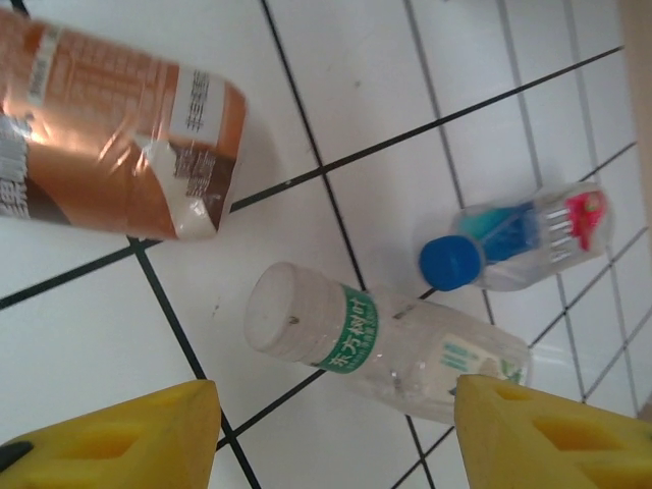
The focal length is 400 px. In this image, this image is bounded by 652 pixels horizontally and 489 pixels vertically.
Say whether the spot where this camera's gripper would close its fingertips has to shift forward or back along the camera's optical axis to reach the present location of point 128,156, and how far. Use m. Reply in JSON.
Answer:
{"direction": "forward", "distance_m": 0.018}

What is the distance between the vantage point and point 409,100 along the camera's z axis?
0.249 meters

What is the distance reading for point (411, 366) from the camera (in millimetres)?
183

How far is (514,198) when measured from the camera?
314 mm

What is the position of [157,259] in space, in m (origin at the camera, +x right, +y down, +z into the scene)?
(-0.072, 0.004, 0.171)

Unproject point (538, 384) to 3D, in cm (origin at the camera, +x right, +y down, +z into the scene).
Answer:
(18.2, 11.6, 34.2)

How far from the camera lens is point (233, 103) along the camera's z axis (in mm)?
124

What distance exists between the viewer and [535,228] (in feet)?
0.772

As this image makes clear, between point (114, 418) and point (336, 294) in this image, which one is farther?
point (336, 294)

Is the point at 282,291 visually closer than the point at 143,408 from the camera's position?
No

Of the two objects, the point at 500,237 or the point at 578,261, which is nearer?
the point at 500,237

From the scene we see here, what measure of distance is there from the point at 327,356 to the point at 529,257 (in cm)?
14.4

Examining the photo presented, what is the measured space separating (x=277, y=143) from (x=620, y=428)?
6.86 inches

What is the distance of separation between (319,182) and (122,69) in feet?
0.385

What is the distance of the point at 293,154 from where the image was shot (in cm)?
20.5

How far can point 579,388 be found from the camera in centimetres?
38.2

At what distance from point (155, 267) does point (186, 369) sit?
0.048 metres

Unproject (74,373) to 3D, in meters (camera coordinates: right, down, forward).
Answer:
(-0.098, 0.049, 0.155)

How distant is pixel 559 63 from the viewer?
0.345 metres

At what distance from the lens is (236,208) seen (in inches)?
7.47

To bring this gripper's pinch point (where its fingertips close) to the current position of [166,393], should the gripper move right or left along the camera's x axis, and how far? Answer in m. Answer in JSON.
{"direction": "left", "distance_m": 0.034}

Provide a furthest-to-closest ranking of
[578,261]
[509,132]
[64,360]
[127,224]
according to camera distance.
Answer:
[509,132]
[578,261]
[64,360]
[127,224]

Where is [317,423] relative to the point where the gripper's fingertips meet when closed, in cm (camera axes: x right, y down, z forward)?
(-0.7, 6.1, 12.5)

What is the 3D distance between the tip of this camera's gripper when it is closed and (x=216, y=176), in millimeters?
73

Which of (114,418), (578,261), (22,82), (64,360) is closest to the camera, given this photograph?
(114,418)

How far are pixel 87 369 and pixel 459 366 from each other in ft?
0.533

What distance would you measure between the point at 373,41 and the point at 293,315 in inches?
6.63
